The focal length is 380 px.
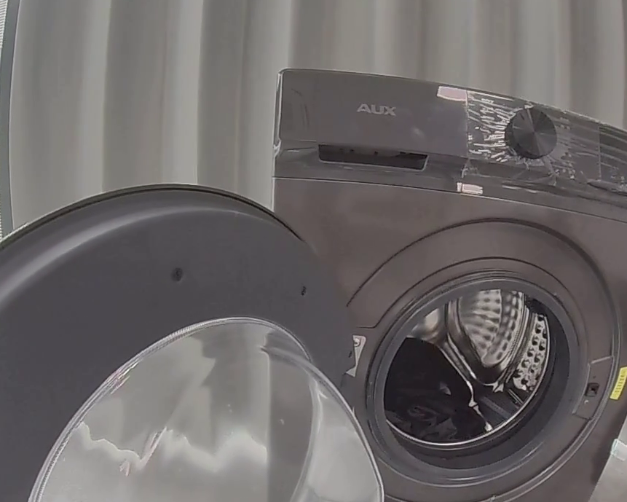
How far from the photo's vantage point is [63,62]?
0.730 metres

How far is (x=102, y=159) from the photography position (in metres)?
0.755

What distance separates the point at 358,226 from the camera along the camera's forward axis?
43.3 centimetres

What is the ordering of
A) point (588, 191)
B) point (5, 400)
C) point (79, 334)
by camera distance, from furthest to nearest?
point (588, 191), point (79, 334), point (5, 400)

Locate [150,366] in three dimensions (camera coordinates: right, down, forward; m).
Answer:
(-0.092, 0.063, 0.195)

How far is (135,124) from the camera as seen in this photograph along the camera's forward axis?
2.536ft

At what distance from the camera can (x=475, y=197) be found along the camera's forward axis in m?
0.425

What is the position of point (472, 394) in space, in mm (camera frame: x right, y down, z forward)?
(348, 300, 744)

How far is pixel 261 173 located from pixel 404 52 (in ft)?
1.425

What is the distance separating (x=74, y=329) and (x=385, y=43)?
0.871 meters

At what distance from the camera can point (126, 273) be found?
18.0 cm

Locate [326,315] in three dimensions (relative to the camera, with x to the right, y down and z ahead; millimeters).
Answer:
(12, 60, 348)

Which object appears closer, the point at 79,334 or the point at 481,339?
the point at 79,334

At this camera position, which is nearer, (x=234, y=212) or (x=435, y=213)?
(x=234, y=212)

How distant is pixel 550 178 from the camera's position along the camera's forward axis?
416 mm

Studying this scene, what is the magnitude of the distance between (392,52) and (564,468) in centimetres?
89.2

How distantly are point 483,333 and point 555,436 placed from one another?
302 millimetres

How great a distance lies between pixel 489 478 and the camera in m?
0.491

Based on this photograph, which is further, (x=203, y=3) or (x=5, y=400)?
(x=203, y=3)

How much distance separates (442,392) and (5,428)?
2.459 feet

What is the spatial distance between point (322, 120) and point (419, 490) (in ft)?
1.747

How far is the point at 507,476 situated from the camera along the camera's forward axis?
0.493m

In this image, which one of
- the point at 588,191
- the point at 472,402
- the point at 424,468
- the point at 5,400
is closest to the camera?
the point at 5,400
